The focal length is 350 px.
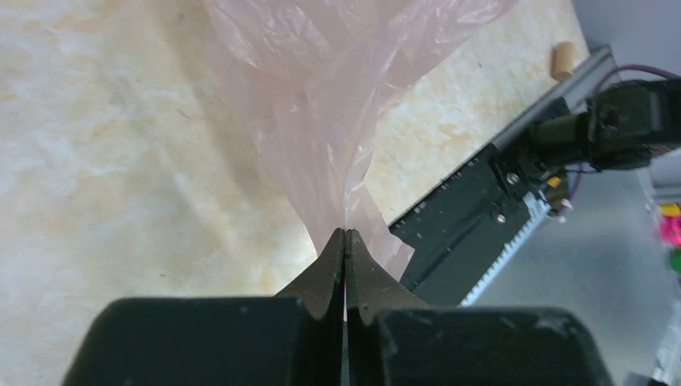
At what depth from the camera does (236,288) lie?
259 millimetres

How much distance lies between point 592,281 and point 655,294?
0.755 ft

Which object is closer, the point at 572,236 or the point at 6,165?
the point at 6,165

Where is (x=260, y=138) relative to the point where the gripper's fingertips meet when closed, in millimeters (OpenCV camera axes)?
(-64, -60, 111)

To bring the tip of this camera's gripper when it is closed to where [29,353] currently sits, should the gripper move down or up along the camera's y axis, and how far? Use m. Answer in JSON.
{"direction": "down", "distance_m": 0.073}

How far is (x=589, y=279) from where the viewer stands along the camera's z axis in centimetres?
51.4

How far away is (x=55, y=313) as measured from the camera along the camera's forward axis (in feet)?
0.671

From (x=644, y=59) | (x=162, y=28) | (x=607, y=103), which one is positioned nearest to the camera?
(x=162, y=28)

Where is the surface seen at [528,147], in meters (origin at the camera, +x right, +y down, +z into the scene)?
(0.234, -0.058, 0.441)

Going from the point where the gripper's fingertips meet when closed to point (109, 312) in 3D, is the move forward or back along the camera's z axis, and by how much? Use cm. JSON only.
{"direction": "back", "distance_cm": 11.6}

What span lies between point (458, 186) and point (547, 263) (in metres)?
0.190

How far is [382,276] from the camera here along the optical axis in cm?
9.4

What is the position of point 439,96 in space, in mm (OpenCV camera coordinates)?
(103, -107, 384)

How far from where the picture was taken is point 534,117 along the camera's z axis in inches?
18.35

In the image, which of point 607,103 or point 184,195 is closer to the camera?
point 184,195

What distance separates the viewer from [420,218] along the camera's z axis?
0.354 meters

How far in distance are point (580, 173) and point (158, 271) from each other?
0.562 meters

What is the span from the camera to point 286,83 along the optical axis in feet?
0.877

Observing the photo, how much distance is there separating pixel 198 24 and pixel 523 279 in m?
0.441

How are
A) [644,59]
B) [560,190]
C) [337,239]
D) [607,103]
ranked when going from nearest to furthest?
[337,239], [607,103], [560,190], [644,59]

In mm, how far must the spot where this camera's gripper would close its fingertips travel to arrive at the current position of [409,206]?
212

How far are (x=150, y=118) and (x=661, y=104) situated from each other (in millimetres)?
448

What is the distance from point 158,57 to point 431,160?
26.5 centimetres

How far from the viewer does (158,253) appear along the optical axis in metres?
0.234

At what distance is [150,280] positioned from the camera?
0.231 m

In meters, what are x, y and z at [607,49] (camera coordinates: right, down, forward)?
(0.462, -0.254, 0.606)

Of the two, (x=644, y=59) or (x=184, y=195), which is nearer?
(x=184, y=195)
